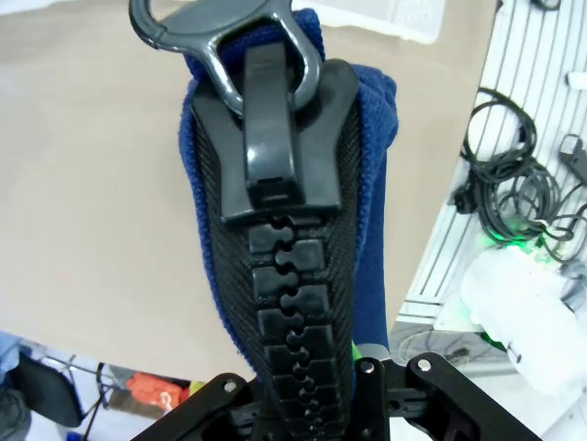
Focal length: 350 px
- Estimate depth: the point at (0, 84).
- 10.0 in
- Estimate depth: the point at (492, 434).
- 2.6 in
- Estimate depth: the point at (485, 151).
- 18.2 in
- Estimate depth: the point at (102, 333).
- 15.2 in
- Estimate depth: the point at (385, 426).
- 3.0 in
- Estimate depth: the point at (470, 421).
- 2.9 in
